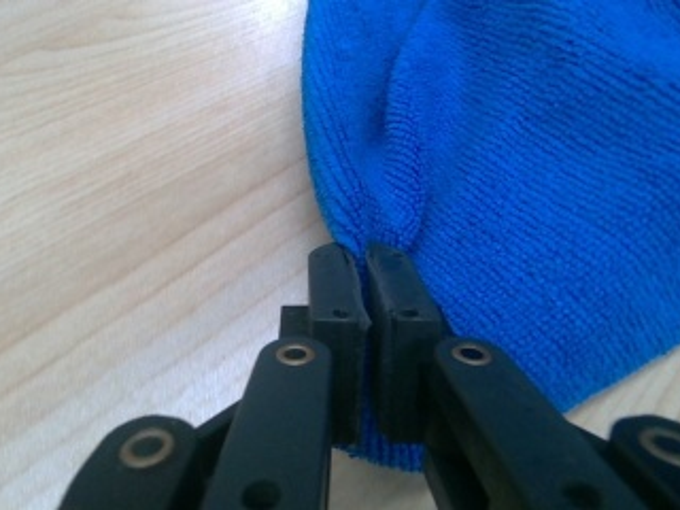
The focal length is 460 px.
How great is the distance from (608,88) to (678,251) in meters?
0.05

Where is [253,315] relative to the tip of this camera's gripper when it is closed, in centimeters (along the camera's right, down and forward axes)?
(-2.5, 1.0, 0.9)

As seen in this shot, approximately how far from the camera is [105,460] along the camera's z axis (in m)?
0.05

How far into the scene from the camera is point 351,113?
0.450 ft

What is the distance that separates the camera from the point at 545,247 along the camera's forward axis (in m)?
0.11

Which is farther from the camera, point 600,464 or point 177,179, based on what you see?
point 177,179

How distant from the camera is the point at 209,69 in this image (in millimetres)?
163

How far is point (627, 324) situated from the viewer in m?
0.10

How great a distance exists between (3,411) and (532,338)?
12.5 cm

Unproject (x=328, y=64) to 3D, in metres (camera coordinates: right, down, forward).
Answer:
(-0.004, -0.060, 0.144)

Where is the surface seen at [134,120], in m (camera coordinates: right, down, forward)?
(-0.069, -0.046, 0.150)

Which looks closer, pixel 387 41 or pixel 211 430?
pixel 211 430

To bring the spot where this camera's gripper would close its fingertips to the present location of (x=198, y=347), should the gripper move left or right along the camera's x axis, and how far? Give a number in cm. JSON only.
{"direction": "left", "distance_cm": 3.9}

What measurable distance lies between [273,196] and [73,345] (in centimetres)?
6.9

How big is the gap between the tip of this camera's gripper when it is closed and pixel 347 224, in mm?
14

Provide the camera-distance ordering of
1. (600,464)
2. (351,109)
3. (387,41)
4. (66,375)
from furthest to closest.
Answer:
(387,41)
(351,109)
(66,375)
(600,464)

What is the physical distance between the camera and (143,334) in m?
0.12

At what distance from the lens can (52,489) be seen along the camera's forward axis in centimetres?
10.0

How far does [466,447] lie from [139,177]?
0.12 meters

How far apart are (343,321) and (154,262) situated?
73 mm

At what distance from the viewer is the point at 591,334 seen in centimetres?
10.2

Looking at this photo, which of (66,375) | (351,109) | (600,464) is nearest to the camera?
(600,464)

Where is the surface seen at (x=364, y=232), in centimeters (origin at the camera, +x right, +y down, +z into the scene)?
(0.6, -0.6, 11.5)

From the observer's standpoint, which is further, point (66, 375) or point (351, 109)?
point (351, 109)

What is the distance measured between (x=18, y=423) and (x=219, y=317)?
2.14 inches

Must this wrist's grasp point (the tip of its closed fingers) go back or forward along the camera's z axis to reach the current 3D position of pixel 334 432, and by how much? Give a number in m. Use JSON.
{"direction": "back", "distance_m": 0.036}

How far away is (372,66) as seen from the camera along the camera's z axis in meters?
0.15
